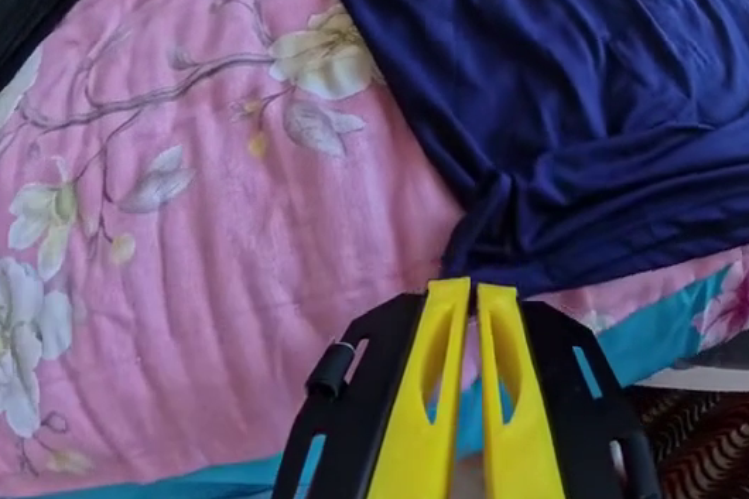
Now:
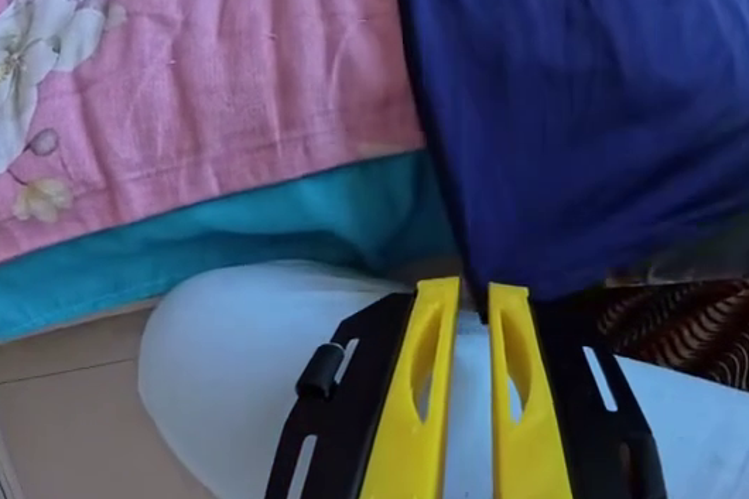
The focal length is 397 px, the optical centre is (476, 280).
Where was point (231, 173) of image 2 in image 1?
[215, 453]
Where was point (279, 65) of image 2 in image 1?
[228, 365]
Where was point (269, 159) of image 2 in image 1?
[242, 443]
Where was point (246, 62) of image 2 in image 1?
[200, 363]
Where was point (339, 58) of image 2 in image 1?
[280, 353]
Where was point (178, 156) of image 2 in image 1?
[168, 440]
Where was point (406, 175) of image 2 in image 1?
hidden
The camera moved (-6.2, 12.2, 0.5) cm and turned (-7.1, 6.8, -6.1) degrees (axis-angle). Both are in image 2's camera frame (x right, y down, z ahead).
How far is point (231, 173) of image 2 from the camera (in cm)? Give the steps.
In image 1: (215, 453)
Lens distortion: too large to triangulate
Depth by eye ~ 18.5 cm
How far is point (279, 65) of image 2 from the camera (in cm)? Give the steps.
In image 1: (228, 365)
Lens distortion: too large to triangulate
Depth by eye ~ 17.8 cm
